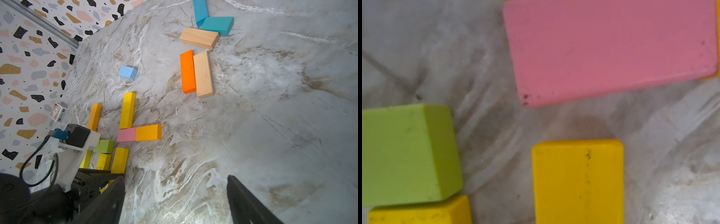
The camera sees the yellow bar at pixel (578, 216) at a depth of 7.0 cm.
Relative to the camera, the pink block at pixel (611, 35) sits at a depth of 7.1 cm.
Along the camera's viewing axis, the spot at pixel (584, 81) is 7.2 cm out.
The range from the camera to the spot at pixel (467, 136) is 9.5 cm.
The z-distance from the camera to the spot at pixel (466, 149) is 9.5 cm.
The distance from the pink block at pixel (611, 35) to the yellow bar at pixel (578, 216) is 5.2 cm.
